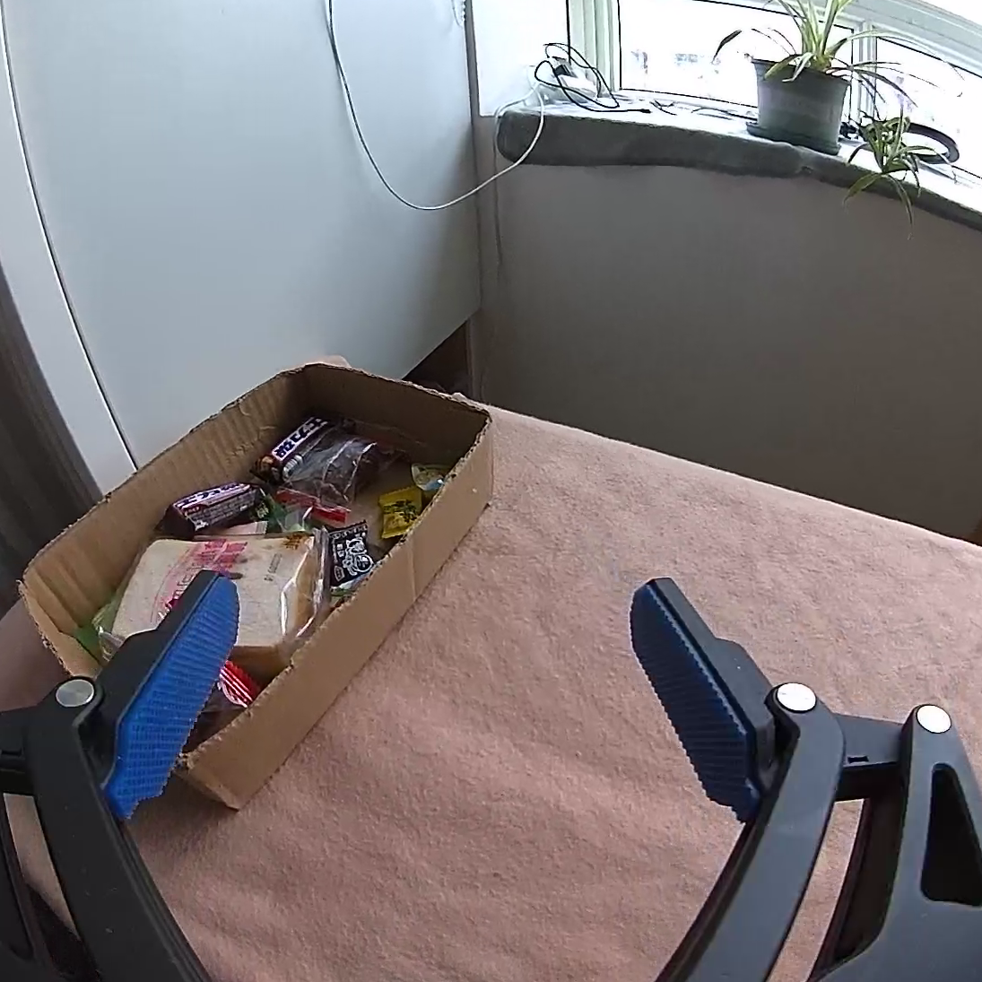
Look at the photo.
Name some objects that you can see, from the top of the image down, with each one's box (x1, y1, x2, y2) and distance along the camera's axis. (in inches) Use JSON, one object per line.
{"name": "cardboard box", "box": [20, 363, 493, 808], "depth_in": 10.4}
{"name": "clear plastic bag", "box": [284, 426, 396, 506], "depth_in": 13.4}
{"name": "black snack packet", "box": [161, 482, 264, 538], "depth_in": 12.0}
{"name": "yellow snack packet", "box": [378, 486, 422, 541], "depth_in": 13.0}
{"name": "red snack packet", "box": [275, 488, 353, 527], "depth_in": 12.7}
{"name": "black snack packet", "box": [328, 520, 376, 599], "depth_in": 11.8}
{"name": "packaged bread", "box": [112, 533, 324, 682], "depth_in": 9.8}
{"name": "red snack packet", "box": [215, 659, 260, 708], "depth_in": 7.6}

